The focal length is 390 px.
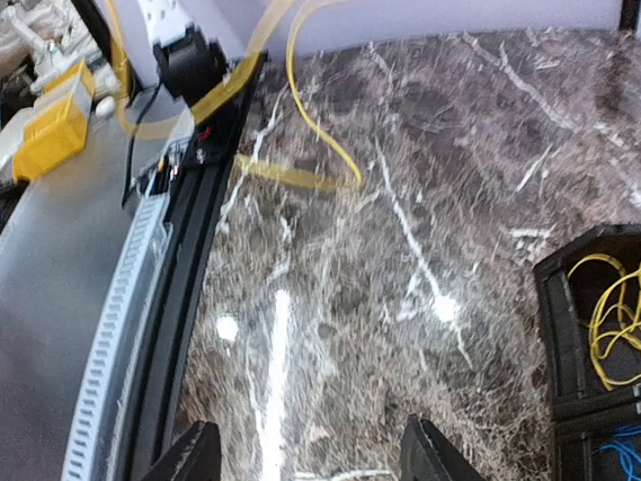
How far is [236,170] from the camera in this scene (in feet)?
1.522

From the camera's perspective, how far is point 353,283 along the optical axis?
1.094ft

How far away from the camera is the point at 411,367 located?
277mm

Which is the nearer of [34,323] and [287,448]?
[287,448]

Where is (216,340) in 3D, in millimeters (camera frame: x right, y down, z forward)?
(-93, 90, 330)

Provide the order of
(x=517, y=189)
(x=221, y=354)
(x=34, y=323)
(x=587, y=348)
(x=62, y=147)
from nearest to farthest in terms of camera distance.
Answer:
(x=587, y=348) → (x=221, y=354) → (x=517, y=189) → (x=34, y=323) → (x=62, y=147)

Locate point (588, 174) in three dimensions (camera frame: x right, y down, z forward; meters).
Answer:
(0.283, -0.070, 0.336)

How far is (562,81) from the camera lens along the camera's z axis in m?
0.431

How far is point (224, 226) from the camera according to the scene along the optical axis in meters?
0.411

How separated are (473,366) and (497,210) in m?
0.154

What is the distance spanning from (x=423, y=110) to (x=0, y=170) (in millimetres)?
1258

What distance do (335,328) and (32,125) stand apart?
30.27 inches

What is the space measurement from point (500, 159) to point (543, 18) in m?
0.431

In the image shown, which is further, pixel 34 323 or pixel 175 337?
pixel 34 323

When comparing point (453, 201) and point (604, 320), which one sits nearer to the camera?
point (604, 320)

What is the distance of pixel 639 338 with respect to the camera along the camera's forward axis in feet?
0.753

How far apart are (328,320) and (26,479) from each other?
368mm

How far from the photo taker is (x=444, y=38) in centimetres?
55.4

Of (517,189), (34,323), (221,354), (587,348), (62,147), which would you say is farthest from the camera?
(62,147)

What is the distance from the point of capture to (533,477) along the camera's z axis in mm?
204

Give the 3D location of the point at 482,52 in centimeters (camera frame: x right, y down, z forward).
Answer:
(24.9, -28.7, 50.8)

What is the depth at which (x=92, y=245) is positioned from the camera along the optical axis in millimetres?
451

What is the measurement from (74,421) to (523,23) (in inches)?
34.29
